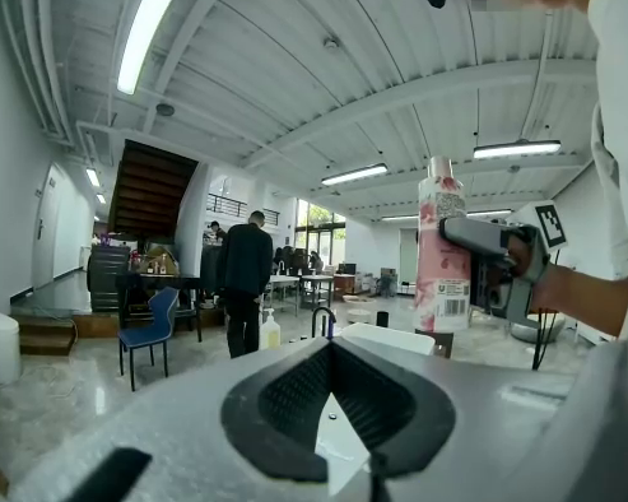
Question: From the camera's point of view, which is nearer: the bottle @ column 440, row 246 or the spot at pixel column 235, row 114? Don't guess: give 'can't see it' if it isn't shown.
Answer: The bottle @ column 440, row 246

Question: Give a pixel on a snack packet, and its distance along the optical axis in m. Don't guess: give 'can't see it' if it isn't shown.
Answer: can't see it

